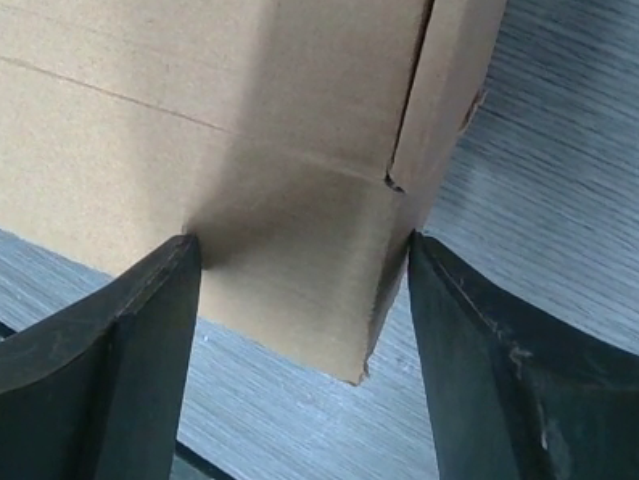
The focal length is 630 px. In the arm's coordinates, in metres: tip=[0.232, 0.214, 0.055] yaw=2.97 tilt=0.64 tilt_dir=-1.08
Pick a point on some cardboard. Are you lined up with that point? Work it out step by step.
Cardboard: pixel (118, 12)
Going straight down, the gripper lands at: (299, 244)
Gap right in the picture ≈ -0.032 m
Gap up in the picture ≈ 0.054 m
Picture right, in the arm's axes = (cos(yaw), sin(yaw)) = (cos(2.97), sin(2.97)) = (-0.985, 0.171)
Picture up, in the arm's axes = (-sin(yaw), cos(yaw)) = (-0.171, -0.985)
Move = gap right × picture right + gap up × picture up = -0.032 × (-0.985, 0.171) + 0.054 × (-0.171, -0.985) = (0.022, -0.059) m
New position = tip + move = (0.232, 0.214) + (0.022, -0.059) = (0.254, 0.155) m
Distance to move = √(0.022² + (-0.059)²) = 0.063 m
Lined up (within 0.02 m)? 0.063 ≥ 0.02, so no
